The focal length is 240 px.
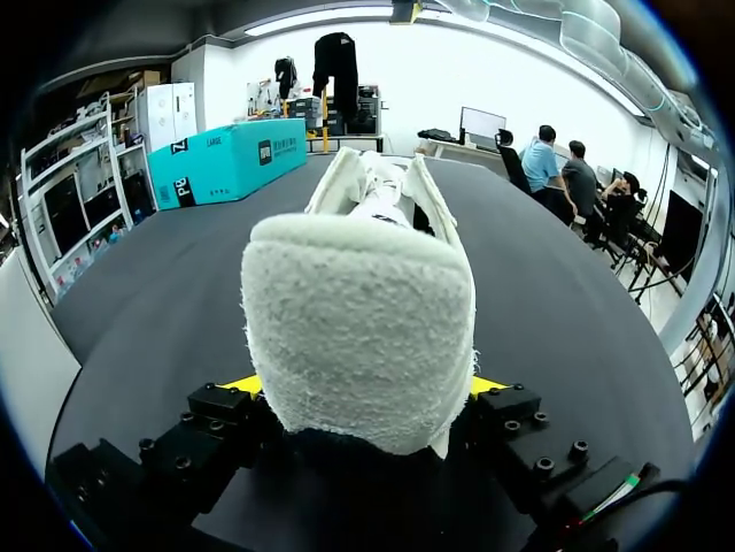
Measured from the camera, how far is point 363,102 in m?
2.15

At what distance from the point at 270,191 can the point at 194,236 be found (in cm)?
20.5

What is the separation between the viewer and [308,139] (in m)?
2.31

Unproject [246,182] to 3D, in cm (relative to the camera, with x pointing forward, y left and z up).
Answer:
(41.9, 24.1, 20.1)

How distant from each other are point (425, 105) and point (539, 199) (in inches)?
70.34

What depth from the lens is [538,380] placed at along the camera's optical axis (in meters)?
0.13

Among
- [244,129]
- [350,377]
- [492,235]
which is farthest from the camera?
[244,129]

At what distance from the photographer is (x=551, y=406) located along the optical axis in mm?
110

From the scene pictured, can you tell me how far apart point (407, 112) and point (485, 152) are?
1087mm

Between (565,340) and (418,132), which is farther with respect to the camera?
(418,132)

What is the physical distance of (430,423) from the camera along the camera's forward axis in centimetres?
6.3

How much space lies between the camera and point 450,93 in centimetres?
219.7

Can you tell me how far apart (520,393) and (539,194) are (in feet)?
7.70

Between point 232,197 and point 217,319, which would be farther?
point 232,197

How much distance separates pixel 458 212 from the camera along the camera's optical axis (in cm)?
36.8

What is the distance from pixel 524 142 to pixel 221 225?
3.58 meters

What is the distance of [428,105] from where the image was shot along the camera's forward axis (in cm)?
234.2

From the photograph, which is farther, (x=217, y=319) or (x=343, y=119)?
(x=343, y=119)

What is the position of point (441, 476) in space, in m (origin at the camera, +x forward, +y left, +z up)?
(0.085, -0.037, -0.094)

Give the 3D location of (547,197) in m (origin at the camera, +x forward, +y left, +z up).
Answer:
(1.592, -1.591, 0.742)

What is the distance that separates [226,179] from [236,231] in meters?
0.18

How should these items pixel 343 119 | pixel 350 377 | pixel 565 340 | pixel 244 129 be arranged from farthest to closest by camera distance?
pixel 343 119, pixel 244 129, pixel 565 340, pixel 350 377

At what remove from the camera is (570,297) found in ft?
0.65
